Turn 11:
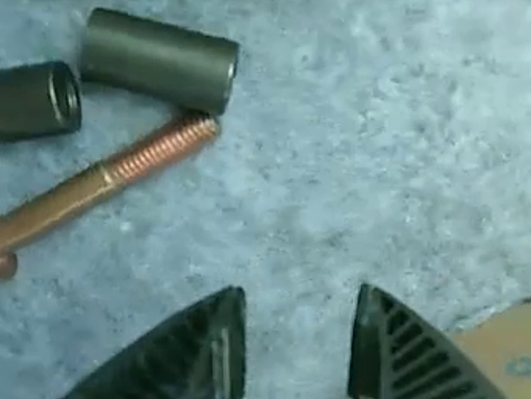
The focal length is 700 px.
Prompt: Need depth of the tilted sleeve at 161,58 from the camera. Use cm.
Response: 15.9

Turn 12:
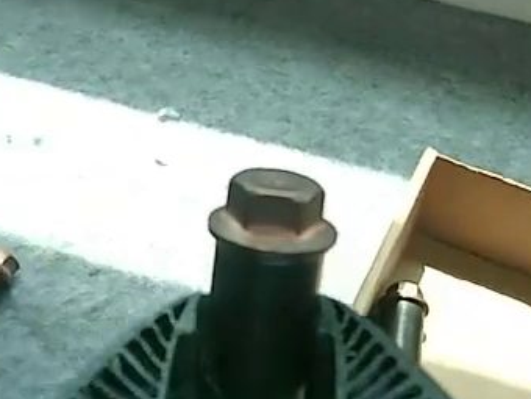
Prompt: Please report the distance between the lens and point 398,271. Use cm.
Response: 30.9

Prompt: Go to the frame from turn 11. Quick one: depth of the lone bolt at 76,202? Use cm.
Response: 17.9

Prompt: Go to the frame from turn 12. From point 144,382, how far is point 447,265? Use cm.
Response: 23.3

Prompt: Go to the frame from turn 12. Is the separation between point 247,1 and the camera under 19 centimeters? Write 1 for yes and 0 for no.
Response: 0

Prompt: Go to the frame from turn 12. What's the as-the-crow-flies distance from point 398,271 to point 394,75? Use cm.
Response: 14.4

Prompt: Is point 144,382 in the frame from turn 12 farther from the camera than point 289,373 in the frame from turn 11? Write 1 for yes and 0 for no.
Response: 0

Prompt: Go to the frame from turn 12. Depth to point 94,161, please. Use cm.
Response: 33.6

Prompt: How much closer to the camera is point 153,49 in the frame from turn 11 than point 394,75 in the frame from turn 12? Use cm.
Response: 24.8

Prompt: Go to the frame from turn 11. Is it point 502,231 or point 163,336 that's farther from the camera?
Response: point 502,231

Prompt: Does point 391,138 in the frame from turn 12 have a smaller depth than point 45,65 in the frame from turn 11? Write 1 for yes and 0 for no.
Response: 0

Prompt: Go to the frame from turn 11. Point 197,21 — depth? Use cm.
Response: 17.1

